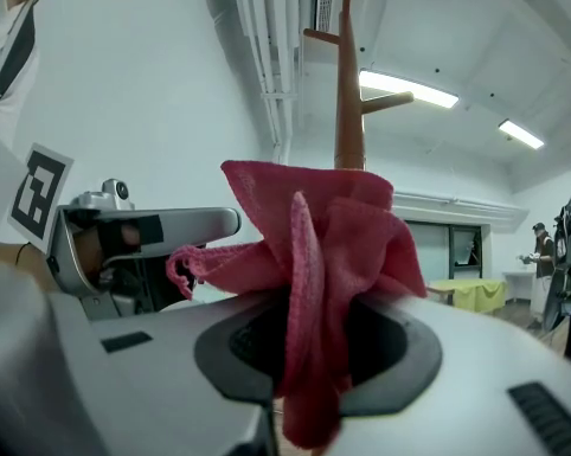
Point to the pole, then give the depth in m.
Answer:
(350,91), 0.164 m

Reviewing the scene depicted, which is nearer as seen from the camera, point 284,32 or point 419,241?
point 284,32

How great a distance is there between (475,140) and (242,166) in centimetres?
395.1

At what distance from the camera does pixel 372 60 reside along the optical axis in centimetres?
136.2

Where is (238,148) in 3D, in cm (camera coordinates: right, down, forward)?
(-59.6, -94.5, 203.6)

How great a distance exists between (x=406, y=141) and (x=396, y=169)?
66.8cm

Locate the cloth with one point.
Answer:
(318, 241)

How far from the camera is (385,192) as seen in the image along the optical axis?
90 millimetres

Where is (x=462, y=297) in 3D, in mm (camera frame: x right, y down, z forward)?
(2161, 1015, 1578)

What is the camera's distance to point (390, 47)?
112.5 centimetres

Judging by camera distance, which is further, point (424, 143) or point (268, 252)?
point (424, 143)

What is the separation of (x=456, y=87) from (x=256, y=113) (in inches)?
114.85

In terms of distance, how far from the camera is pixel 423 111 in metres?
1.75

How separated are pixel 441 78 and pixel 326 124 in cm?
191.9

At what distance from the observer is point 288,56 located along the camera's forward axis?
3.876 feet

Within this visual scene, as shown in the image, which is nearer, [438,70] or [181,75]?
[181,75]

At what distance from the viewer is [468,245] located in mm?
2541

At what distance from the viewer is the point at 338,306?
0.09 metres

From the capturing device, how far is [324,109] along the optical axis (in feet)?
7.62
